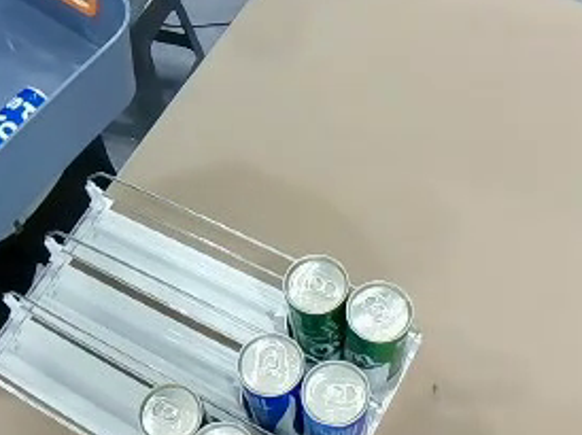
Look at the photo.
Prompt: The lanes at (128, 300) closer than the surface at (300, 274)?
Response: Nope

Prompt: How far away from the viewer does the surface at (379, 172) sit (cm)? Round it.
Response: 82

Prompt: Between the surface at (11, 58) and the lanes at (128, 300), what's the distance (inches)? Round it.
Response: 10

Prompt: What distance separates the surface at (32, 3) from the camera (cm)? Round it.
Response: 65

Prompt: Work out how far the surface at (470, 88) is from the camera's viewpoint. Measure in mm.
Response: 876

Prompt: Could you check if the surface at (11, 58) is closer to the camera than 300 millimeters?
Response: Nope

